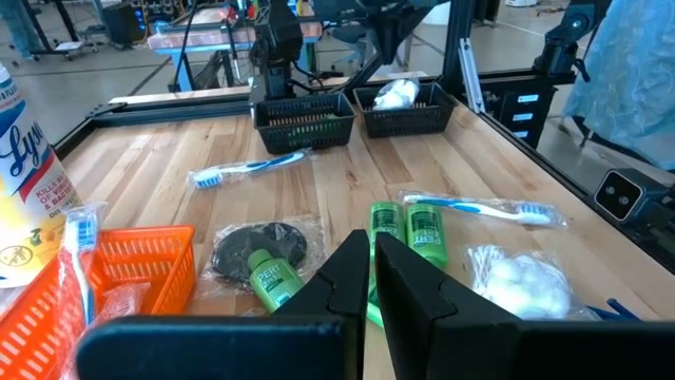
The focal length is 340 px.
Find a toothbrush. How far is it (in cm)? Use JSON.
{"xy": [533, 212], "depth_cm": 37.6}
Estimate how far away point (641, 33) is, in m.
1.666
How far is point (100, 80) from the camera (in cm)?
368.3
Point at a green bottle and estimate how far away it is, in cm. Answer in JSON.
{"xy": [277, 283], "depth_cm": 29.6}
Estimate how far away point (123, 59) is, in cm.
437.1
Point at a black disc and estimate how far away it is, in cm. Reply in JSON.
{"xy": [277, 238], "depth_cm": 36.3}
